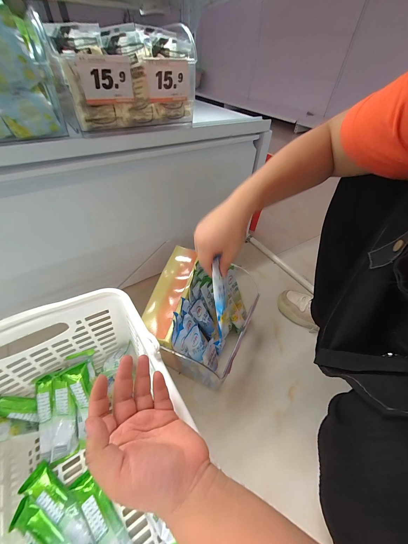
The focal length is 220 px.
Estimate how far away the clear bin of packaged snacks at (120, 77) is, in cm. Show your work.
Endpoints: (53, 72), (195, 72)
Physical span ≈ 26.6 cm
Apparent span = 195 - 53 = 142 px
Distance = focal length · physical span / apparent span = 220 · 26.6 / 142 = 41.2 cm
